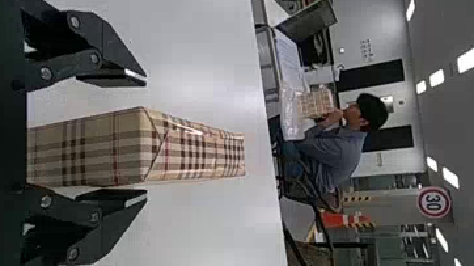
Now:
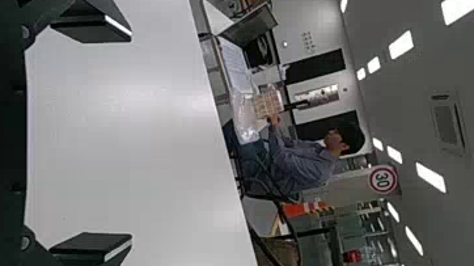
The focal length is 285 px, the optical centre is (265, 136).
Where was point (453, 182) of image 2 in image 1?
out of view
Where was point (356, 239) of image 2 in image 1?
[396, 261]
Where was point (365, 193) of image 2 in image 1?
[412, 214]
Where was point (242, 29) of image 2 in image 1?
[300, 23]
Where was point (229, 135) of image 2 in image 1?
[275, 131]
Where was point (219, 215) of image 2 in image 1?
[253, 202]
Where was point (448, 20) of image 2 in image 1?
out of view
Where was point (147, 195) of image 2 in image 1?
hidden
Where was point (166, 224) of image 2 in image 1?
[197, 198]
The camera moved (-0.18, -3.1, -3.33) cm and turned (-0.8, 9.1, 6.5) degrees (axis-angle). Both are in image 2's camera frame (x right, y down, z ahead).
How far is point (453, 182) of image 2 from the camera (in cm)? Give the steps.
In image 1: out of view, so can't triangulate
Depth ≈ 413.1 cm
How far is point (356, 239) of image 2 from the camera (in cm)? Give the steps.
In image 1: (396, 261)
Lens distortion: small
With the camera's turn undone = (396, 261) rotated by (0.8, -9.1, -6.5) degrees = (356, 237)
Shift in y = 237 − 239 = -2 px, too small to triangulate
Depth ≈ 1005.1 cm
